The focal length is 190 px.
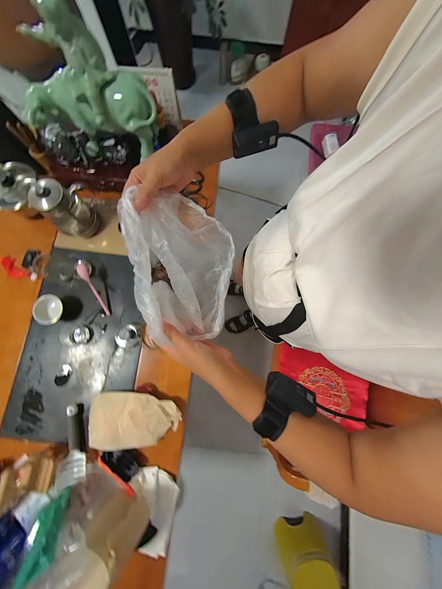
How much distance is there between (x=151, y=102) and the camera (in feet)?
1.645

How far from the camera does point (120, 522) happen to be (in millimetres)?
452

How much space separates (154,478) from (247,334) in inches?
34.65

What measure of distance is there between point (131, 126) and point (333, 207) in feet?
1.951

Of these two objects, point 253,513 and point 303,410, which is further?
point 253,513

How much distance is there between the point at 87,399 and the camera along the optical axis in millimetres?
588

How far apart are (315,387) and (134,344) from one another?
2.545ft

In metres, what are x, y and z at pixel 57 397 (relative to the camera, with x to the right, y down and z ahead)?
(-0.497, 0.315, 0.587)

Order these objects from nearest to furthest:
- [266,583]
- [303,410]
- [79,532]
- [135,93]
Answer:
[303,410]
[79,532]
[135,93]
[266,583]

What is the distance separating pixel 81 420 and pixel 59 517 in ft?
0.643

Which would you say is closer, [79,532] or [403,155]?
[403,155]

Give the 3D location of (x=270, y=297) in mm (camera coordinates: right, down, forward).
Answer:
(89, 6, 345)

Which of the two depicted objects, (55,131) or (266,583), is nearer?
(55,131)

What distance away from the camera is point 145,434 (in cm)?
54.8

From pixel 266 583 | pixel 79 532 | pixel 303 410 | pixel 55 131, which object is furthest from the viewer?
pixel 266 583

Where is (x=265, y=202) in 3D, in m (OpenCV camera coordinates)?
(0.357, -0.740, 1.542)

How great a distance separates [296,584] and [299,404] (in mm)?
1294

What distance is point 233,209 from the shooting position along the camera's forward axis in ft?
5.301

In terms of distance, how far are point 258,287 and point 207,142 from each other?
9.94 inches

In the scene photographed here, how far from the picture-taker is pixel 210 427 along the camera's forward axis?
1.254 meters

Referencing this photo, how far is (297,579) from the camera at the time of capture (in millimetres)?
861

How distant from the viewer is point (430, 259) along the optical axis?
161 millimetres

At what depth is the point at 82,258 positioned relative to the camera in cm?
65.7
